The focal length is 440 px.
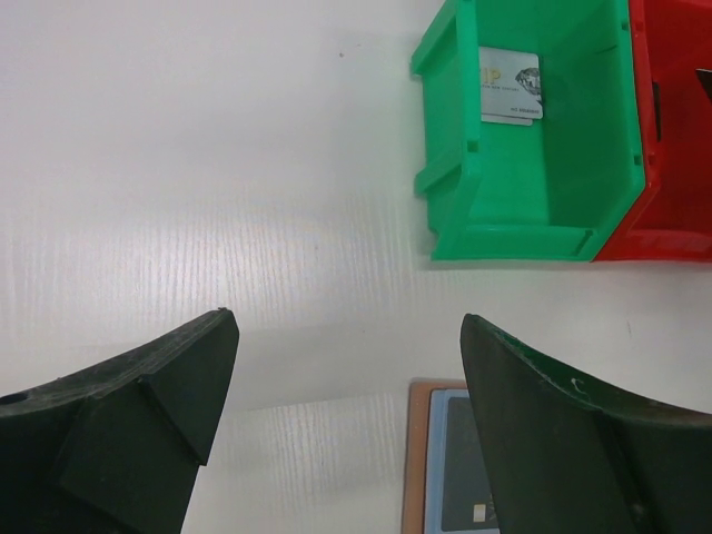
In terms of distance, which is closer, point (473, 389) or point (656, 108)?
point (473, 389)

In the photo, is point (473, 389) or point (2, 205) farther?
point (2, 205)

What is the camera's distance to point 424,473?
0.946ft

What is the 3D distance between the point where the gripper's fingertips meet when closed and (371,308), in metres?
0.145

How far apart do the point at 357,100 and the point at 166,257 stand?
168mm

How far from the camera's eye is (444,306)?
307 mm

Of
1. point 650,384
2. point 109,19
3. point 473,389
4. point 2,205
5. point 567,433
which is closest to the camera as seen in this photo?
point 567,433

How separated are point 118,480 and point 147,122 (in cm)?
25.1

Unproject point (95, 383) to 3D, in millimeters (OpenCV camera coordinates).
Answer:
(-51, 22, 83)

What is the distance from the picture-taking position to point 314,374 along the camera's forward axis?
0.918ft

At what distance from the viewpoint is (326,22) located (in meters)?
0.310

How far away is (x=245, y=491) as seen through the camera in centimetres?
26.2

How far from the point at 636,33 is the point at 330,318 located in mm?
270

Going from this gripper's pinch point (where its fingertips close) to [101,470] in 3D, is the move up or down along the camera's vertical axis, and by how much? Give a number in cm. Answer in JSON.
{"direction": "down", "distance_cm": 1.8}

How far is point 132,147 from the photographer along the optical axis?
268 millimetres

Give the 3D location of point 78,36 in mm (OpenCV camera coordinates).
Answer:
(-176, -147, 269)

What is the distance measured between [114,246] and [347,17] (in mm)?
226

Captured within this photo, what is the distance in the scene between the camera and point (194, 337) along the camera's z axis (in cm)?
11.3

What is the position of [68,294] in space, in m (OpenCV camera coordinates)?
(-0.170, 0.013, 0.251)

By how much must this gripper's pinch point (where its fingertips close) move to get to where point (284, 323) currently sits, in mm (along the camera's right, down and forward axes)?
(-44, 17, 129)

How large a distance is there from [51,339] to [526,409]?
0.264m

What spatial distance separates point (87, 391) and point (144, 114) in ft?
0.804

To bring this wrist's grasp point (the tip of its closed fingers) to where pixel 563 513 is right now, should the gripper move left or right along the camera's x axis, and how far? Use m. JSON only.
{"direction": "right", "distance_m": 0.039}

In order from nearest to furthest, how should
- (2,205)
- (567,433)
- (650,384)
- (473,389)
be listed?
(567,433) → (473,389) → (2,205) → (650,384)

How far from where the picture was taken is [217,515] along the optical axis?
257mm

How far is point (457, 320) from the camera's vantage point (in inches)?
12.12

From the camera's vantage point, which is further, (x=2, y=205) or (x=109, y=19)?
(x=109, y=19)
